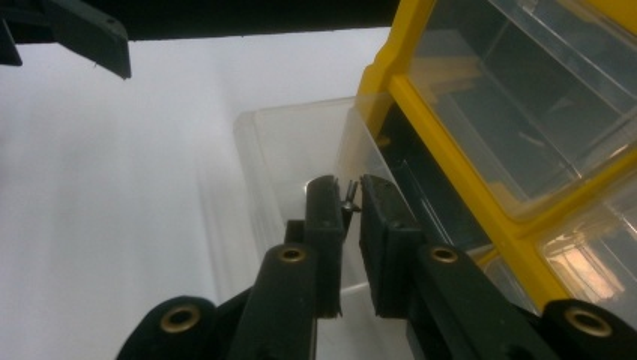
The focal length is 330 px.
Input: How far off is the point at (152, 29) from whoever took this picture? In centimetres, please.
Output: roughly 40.2 cm
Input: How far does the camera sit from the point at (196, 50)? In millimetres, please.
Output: roughly 390 mm
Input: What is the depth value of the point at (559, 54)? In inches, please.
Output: roughly 4.3 in
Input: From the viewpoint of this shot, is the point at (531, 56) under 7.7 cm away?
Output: no
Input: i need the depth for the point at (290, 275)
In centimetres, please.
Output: roughly 6.2 cm
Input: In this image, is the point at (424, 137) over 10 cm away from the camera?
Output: yes
